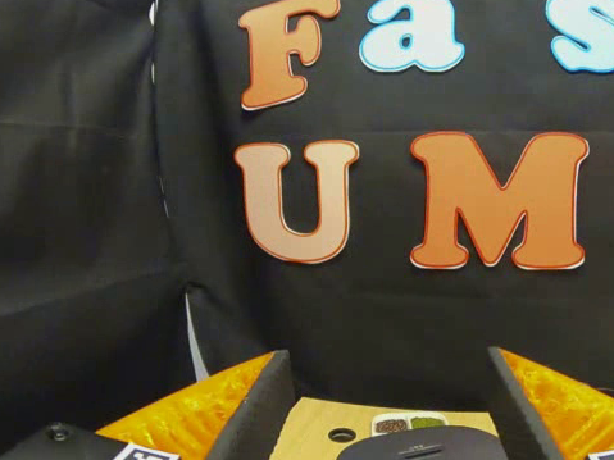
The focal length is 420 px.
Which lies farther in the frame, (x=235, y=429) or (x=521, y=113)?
(x=521, y=113)

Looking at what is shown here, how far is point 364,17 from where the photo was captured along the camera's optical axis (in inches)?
32.57

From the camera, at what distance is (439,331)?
855 mm

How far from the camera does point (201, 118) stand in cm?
106.6

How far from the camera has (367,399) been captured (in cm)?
97.6

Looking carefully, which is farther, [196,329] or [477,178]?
[196,329]

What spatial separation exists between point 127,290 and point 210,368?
1.323ft

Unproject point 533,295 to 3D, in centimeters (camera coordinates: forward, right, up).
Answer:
(75.3, 46.5, -16.8)

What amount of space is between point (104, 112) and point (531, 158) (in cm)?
100.3

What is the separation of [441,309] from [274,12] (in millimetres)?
922

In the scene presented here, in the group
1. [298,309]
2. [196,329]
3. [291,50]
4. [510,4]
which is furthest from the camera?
[196,329]

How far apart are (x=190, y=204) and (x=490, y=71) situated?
0.846m

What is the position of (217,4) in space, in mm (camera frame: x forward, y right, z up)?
(990, -290, 712)

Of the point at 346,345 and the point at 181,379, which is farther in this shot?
the point at 181,379

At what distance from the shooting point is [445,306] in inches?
33.05

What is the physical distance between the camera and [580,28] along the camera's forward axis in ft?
2.060

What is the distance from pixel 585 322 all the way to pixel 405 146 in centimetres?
59.1

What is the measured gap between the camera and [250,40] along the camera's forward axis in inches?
37.67

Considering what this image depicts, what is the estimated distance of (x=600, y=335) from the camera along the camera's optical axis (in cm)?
69.8

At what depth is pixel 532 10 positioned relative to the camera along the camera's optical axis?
666mm

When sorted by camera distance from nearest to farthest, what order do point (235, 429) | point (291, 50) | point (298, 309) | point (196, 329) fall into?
point (235, 429) < point (291, 50) < point (298, 309) < point (196, 329)

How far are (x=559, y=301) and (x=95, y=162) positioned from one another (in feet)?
3.634

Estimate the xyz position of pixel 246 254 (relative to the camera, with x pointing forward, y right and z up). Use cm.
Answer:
(109.6, -16.4, -7.6)
